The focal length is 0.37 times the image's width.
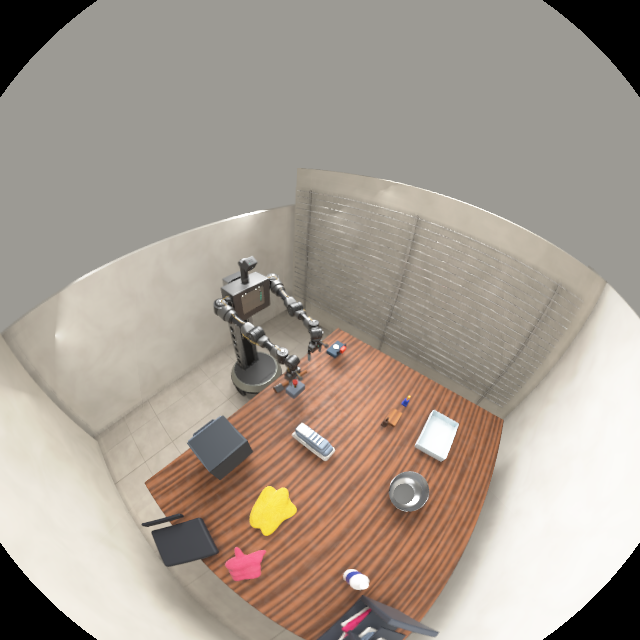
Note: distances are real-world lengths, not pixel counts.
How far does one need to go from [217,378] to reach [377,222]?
2460 millimetres

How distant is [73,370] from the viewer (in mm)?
1259

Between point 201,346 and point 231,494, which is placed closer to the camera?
point 231,494

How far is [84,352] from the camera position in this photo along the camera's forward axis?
1338 millimetres

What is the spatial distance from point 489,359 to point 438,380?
2.345 ft

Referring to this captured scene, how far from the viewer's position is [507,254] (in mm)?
1472

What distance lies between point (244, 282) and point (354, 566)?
6.583ft

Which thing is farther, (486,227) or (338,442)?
(486,227)

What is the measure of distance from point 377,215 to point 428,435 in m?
1.985

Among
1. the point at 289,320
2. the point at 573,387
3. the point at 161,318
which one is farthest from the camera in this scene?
the point at 289,320

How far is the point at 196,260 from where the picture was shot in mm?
2053

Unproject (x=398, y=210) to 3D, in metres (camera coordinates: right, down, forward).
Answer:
(0.732, -1.020, 1.944)

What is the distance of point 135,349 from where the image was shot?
5.996ft

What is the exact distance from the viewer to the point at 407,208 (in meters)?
1.879

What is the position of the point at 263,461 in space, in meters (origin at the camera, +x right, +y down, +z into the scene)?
(-0.347, 0.868, 1.234)

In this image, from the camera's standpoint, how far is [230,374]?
2.603 m

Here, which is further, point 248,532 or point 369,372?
point 369,372

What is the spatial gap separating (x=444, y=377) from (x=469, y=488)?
152.6cm

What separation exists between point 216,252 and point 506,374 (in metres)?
3.313

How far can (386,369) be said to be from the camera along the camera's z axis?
1.900 metres

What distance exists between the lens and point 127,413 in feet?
6.299

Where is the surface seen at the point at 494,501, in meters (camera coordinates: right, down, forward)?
(1.531, 1.592, 1.204)

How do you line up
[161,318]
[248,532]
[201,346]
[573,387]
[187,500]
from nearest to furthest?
[248,532]
[187,500]
[573,387]
[161,318]
[201,346]
